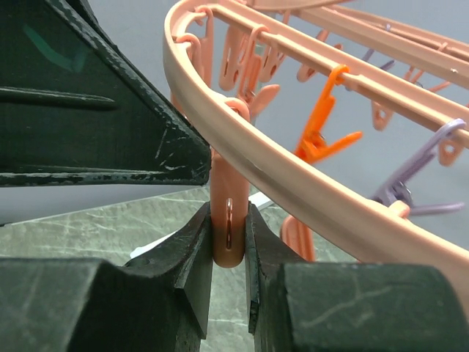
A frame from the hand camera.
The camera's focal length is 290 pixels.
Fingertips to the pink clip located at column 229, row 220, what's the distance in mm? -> 29
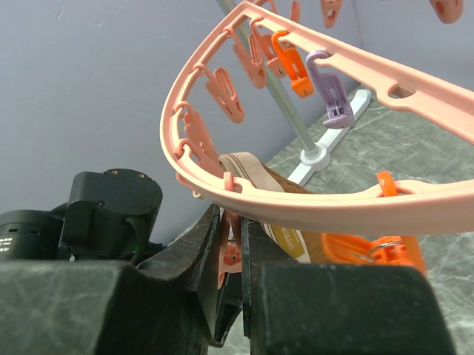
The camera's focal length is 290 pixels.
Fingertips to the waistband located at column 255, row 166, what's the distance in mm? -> 63
